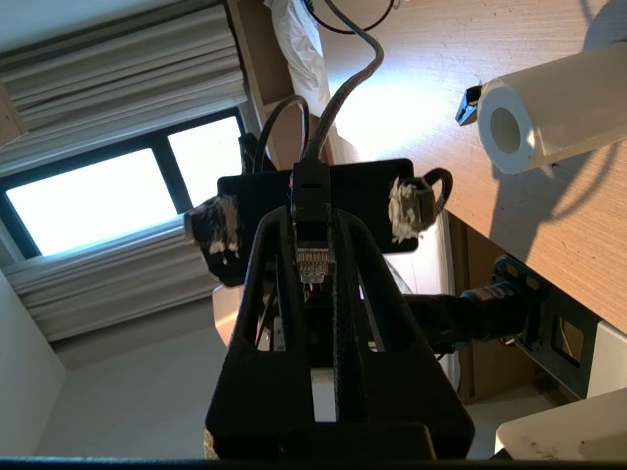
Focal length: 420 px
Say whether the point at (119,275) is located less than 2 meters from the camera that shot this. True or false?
False.
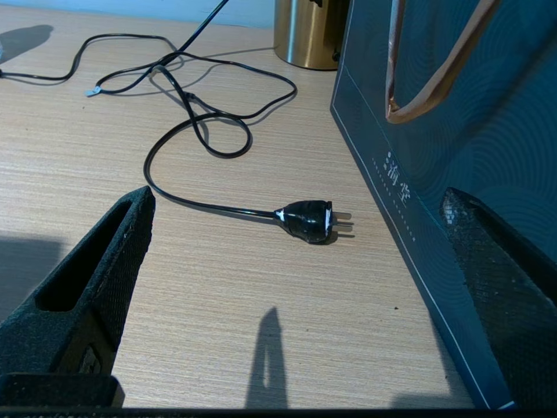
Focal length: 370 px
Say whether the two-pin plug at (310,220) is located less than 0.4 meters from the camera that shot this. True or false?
True.
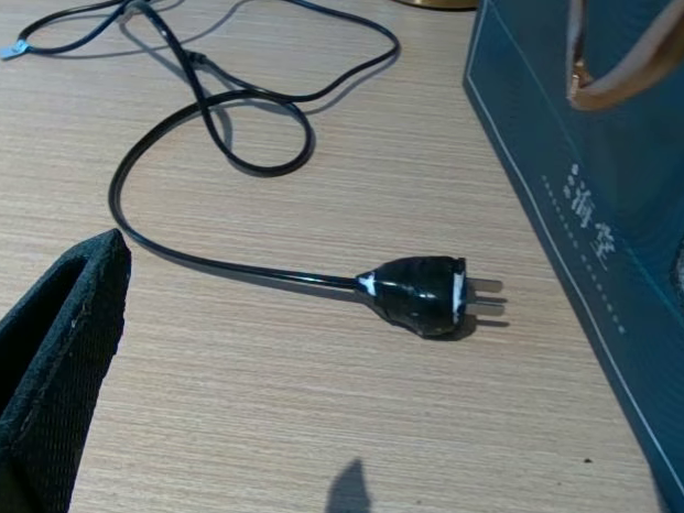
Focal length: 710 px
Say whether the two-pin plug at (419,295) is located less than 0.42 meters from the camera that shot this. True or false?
True.
